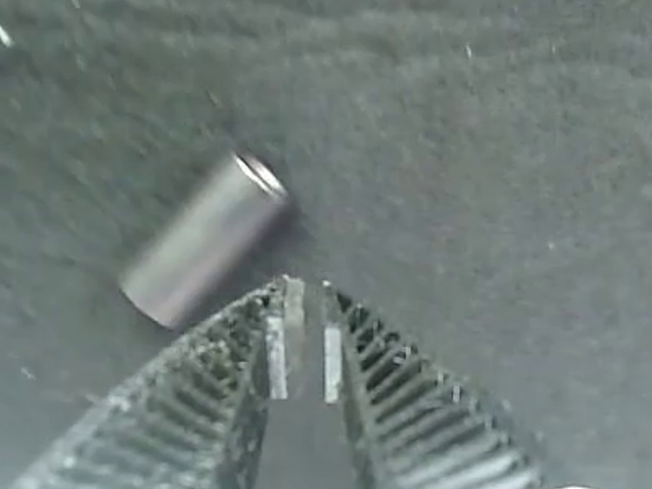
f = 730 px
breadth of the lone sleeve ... 1.6 centimeters
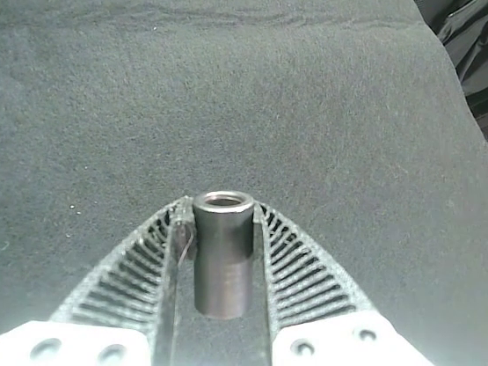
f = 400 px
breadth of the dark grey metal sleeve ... 1.8 centimeters
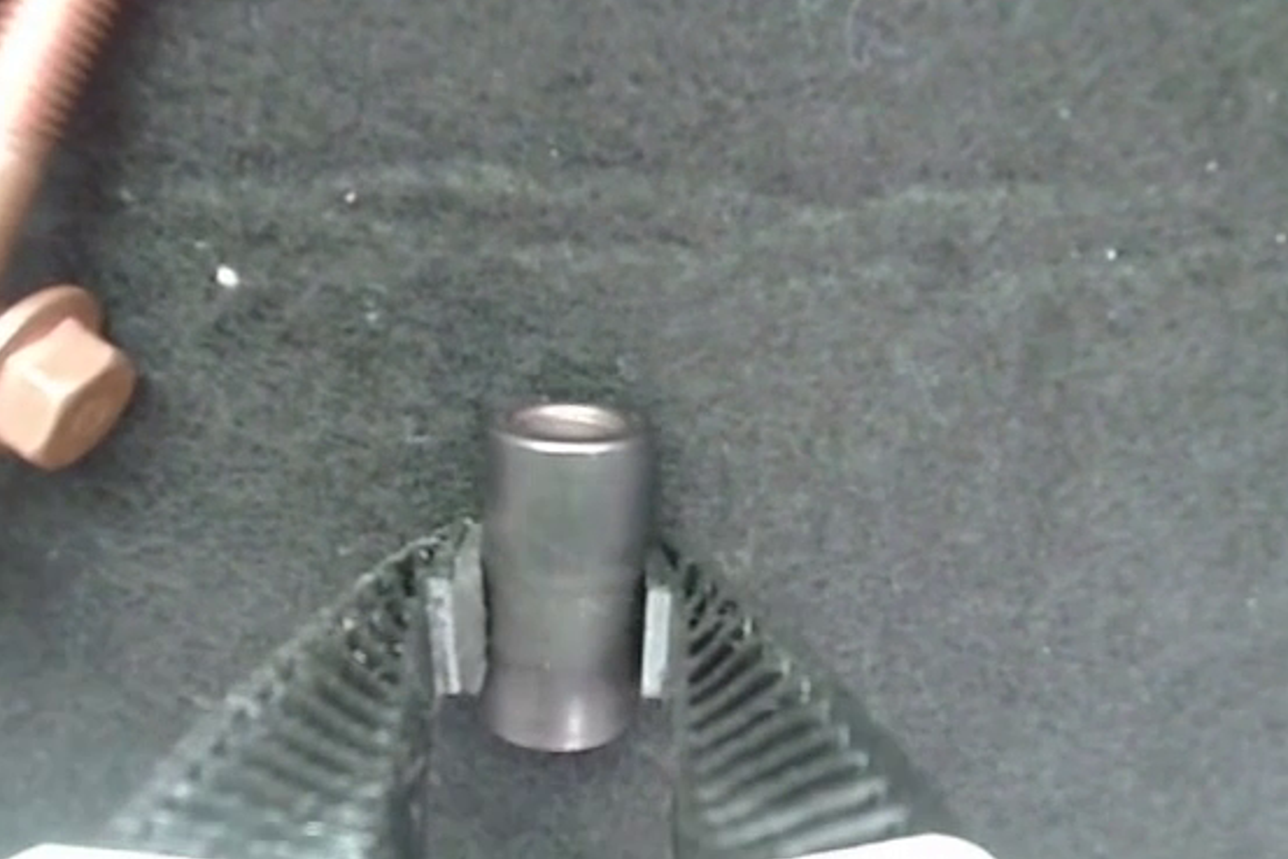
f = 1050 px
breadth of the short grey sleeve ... 1.7 centimeters
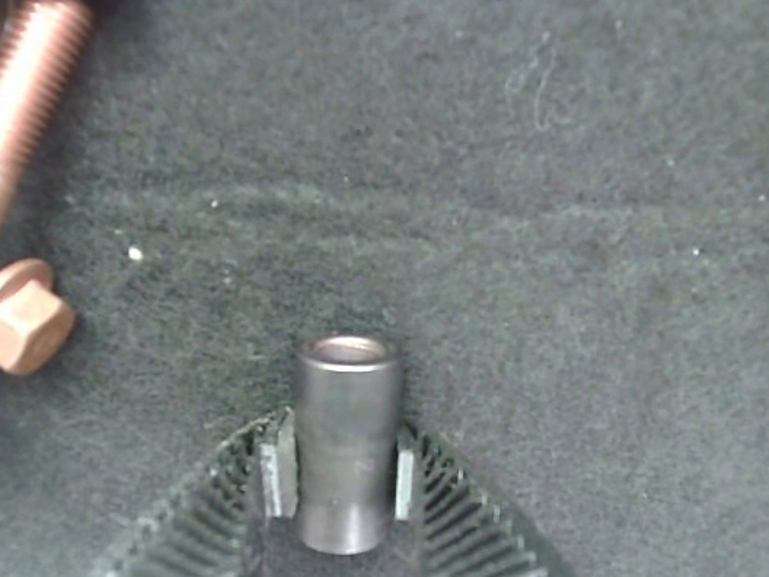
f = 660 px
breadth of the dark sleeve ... 1.6 centimeters
